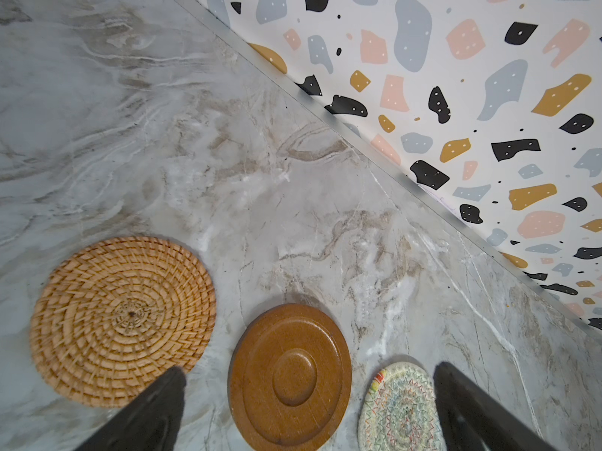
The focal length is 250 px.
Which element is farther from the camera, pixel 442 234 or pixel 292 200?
pixel 442 234

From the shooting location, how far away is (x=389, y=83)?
29.1cm

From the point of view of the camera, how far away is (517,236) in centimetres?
39.4

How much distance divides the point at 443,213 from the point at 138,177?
1.264ft

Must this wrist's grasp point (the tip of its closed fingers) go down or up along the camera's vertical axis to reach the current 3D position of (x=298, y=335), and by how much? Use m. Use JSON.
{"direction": "down", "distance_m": 0.034}

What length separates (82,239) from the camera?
0.182 m

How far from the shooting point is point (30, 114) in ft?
0.626

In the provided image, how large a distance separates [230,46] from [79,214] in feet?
0.701

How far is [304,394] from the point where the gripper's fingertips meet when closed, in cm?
14.1

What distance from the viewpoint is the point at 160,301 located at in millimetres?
187

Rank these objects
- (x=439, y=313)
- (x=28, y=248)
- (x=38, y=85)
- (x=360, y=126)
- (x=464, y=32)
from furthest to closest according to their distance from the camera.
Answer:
(x=360, y=126), (x=439, y=313), (x=464, y=32), (x=38, y=85), (x=28, y=248)

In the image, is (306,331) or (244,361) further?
(306,331)

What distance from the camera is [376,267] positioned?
0.284 m

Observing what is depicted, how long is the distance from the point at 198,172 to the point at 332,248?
0.145m

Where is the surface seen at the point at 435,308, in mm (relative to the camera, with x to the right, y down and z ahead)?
(168, 97, 307)

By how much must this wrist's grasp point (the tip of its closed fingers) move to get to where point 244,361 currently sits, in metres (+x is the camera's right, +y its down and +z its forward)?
(-0.045, 0.044, 0.102)

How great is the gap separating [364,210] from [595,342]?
1.840 ft

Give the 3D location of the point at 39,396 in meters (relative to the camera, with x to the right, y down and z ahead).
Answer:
(-0.158, 0.096, 0.152)

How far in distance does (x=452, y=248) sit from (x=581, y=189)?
0.154m

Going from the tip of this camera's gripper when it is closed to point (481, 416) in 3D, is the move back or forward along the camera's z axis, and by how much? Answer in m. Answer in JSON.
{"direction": "back", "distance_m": 0.027}

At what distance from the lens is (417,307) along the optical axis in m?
0.294

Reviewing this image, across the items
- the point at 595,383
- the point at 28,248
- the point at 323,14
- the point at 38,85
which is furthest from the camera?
the point at 595,383

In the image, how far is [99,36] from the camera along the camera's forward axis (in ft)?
0.744

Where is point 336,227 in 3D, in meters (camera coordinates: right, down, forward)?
(0.040, 0.004, 0.276)

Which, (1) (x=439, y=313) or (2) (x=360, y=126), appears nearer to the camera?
(1) (x=439, y=313)

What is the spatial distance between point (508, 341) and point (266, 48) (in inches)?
19.39

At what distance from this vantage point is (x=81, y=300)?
16.8 cm
